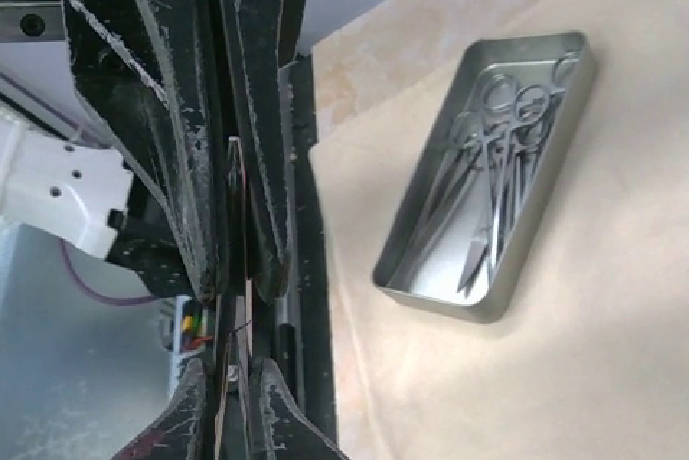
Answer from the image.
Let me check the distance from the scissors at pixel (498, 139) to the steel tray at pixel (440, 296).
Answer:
11.9 centimetres
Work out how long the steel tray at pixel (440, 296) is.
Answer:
19.5 centimetres
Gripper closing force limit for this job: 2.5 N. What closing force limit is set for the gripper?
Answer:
2.5 N
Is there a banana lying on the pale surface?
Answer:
No, there is no banana on the pale surface.
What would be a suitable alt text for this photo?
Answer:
A scuffed black gripper beside a metal tray of surgical-style instruments on a pale cover.
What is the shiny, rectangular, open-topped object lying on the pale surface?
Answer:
A metal tray
